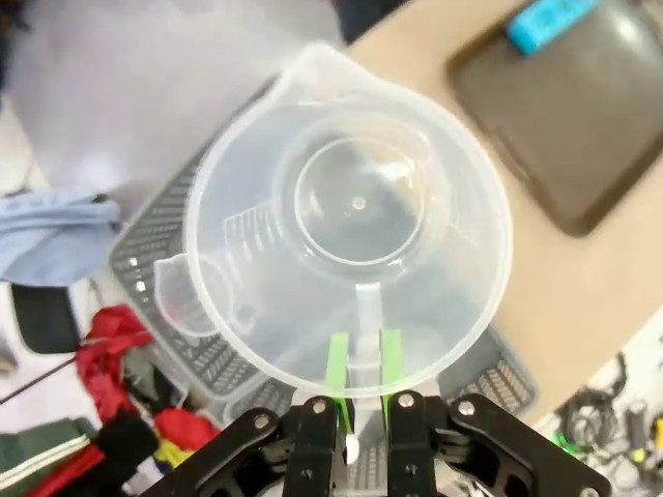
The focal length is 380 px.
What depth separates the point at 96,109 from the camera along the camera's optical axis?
1447 millimetres

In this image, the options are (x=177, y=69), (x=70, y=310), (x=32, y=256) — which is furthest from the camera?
(x=177, y=69)

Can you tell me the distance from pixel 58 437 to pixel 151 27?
65.63 inches

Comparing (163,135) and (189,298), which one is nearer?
(189,298)

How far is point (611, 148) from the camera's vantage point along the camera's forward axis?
40.3cm

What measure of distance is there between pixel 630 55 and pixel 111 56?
1.93 meters

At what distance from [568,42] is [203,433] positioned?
5.555 feet

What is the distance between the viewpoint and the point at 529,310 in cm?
46.5

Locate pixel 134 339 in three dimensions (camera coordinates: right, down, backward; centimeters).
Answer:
(-85.1, 36.1, -142.2)

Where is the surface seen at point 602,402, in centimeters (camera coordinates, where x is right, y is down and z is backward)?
(54.3, 30.0, -58.3)

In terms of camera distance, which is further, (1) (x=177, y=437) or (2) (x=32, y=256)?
(1) (x=177, y=437)

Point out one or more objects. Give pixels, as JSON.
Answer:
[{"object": "beaker", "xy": [357, 206]}]

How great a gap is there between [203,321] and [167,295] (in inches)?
2.07

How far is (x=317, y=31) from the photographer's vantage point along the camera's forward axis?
1.27 meters

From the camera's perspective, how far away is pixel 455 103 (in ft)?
1.41

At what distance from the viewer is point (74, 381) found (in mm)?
1677

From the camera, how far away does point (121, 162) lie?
1.47m

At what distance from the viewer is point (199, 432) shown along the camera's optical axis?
1.40 metres
